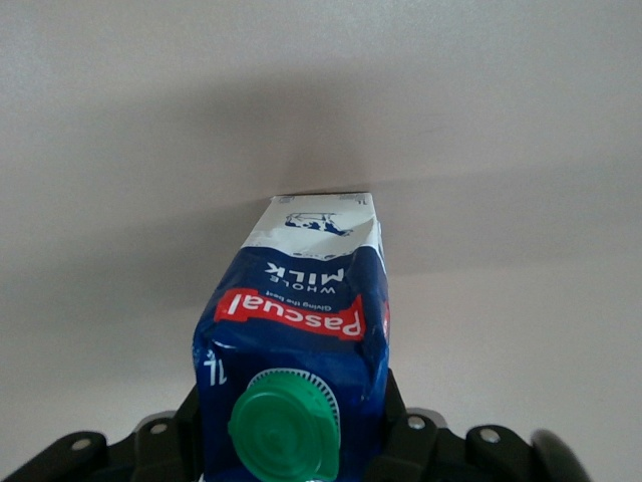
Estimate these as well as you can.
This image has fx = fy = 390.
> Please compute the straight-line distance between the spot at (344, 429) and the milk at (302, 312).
Approximately 3.6 cm.
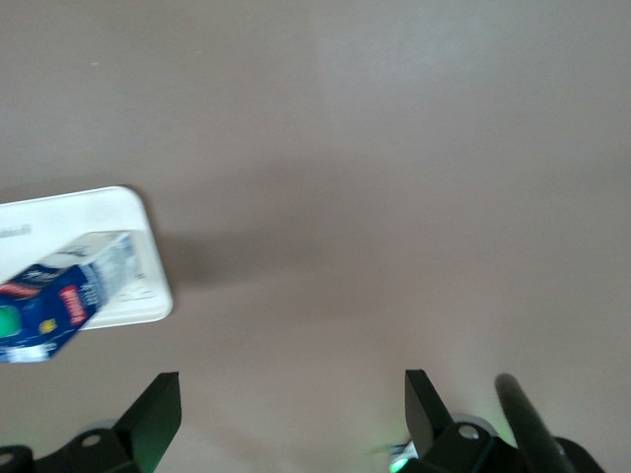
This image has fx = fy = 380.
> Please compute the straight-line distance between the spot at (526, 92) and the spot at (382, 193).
Approximately 22.1 cm.
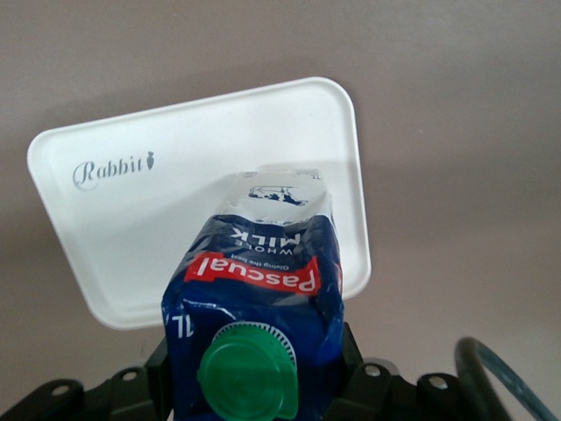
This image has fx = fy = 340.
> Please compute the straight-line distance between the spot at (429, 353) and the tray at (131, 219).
Approximately 36.2 cm.
